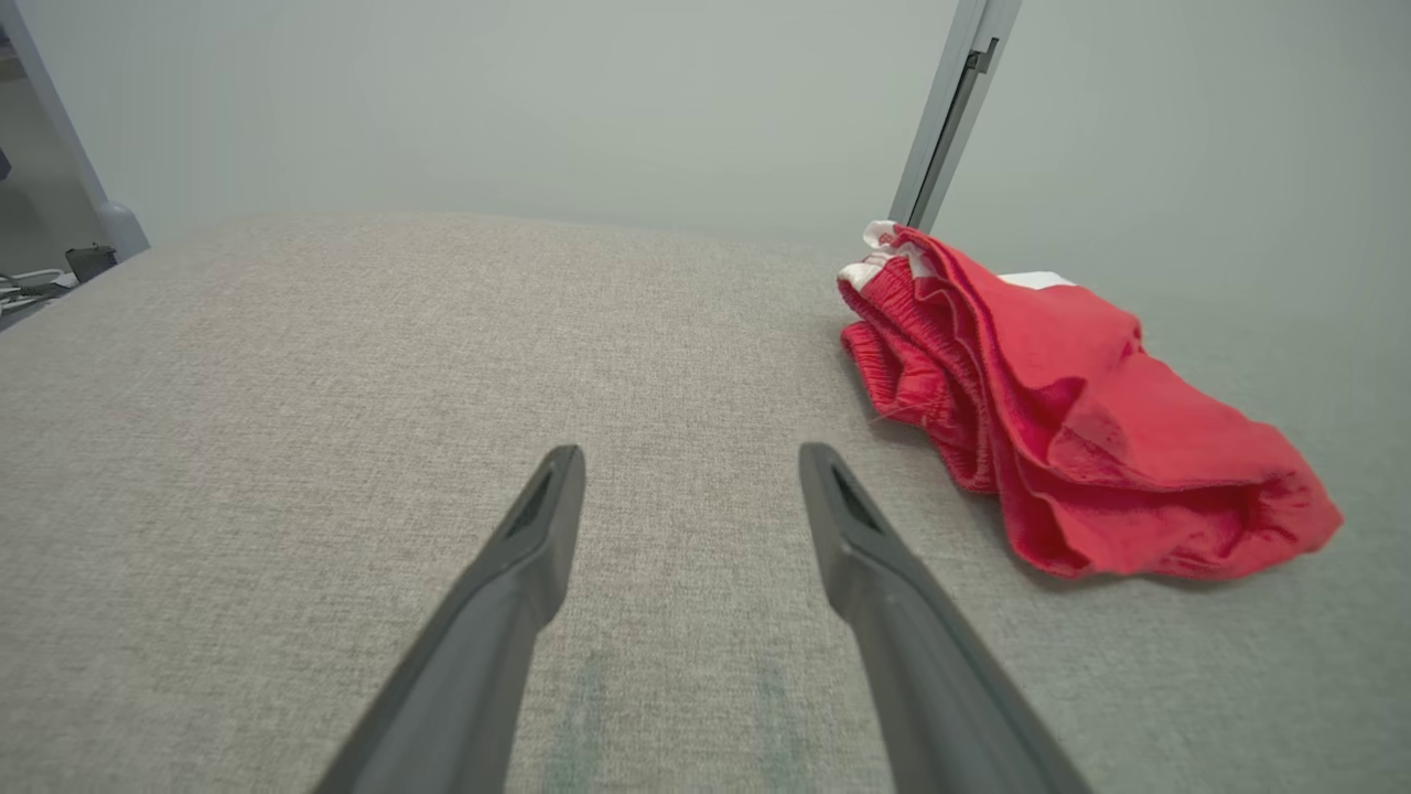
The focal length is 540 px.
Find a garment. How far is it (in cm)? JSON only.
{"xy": [1149, 483], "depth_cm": 16.9}
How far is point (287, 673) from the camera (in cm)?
13.8
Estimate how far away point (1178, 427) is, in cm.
19.6
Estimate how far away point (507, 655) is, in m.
0.07
